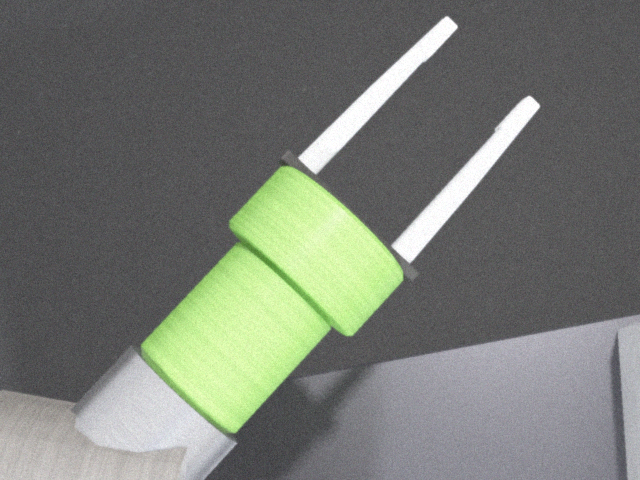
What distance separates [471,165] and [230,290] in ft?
0.44

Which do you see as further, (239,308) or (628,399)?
(628,399)

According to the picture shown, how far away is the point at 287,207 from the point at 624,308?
3.455 ft

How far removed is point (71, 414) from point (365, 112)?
0.20 m

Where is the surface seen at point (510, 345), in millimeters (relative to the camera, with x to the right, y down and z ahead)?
(133, 74, 764)

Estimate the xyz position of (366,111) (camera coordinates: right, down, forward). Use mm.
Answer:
(23, -63, 533)

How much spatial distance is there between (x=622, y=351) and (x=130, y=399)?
391mm

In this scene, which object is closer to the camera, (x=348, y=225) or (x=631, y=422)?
(x=348, y=225)

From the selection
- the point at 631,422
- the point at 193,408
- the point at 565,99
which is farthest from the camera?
the point at 565,99

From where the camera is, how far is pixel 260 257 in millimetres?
506

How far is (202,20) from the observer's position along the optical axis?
1.55m

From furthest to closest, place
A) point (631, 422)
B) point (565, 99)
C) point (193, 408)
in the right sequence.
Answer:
point (565, 99) > point (631, 422) > point (193, 408)

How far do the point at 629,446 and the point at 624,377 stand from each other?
0.152 feet

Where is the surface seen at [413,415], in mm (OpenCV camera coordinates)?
(65, 122, 759)

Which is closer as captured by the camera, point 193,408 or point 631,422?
point 193,408

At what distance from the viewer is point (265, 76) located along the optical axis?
1532 millimetres

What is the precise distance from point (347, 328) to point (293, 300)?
31mm

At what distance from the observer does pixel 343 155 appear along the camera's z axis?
150.9 cm

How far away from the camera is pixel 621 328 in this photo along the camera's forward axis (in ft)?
2.46

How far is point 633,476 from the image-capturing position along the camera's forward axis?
0.73 m

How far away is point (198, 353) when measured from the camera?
495 millimetres

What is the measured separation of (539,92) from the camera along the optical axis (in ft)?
4.96

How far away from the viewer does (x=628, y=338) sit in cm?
73.1
